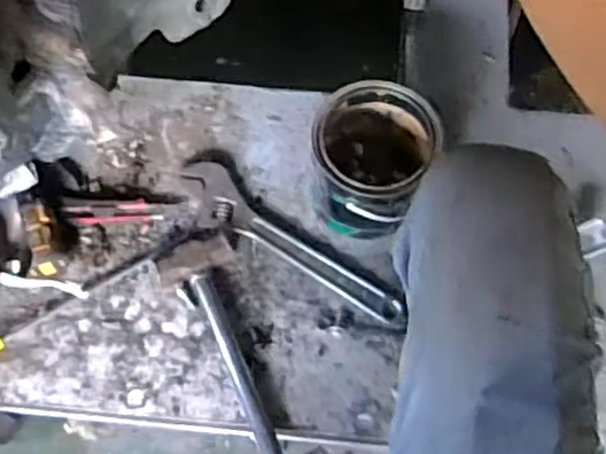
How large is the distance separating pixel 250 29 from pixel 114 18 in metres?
1.108

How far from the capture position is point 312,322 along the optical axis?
3.187 ft

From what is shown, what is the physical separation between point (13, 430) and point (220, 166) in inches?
30.47

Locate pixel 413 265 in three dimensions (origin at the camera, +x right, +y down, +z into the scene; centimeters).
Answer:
(9.3, 3.2, 61.7)

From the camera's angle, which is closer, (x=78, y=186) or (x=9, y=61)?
(x=9, y=61)

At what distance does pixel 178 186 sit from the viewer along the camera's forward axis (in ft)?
3.357

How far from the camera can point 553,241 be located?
549 mm

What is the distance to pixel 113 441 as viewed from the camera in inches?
55.88

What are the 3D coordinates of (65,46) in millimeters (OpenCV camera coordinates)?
(-175, -133, 540)

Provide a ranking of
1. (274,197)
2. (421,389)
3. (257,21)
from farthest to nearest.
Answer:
(257,21)
(274,197)
(421,389)

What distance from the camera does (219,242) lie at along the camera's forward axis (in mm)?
968

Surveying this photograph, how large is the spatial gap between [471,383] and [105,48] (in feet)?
1.417

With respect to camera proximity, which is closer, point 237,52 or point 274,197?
point 274,197

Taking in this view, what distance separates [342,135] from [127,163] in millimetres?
311

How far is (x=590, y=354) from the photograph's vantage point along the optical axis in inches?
21.59

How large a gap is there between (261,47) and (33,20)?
4.106ft

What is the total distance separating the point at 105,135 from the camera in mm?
663

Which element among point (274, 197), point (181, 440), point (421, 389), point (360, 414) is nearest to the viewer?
point (421, 389)

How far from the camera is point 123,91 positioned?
42.67 inches

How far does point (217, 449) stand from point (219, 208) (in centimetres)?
62.9

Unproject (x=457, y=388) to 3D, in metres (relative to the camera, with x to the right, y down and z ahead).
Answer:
(0.113, 0.118, 0.538)

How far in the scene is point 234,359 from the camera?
0.937 metres

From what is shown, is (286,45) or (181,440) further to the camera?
(286,45)
